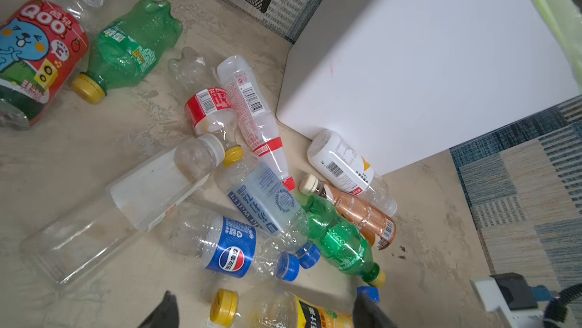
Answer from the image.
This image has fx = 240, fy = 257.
Toward which side of the picture must the blue-capped bottle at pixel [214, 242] be pushed to come into line with the gripper?
right
State whether the yellow cap at pixel [223, 307] appears to the right or left of the fingertips in the image.
left
Against the blue-capped bottle, is the yellow cap at pixel [223, 307] down or up in the picture?
down
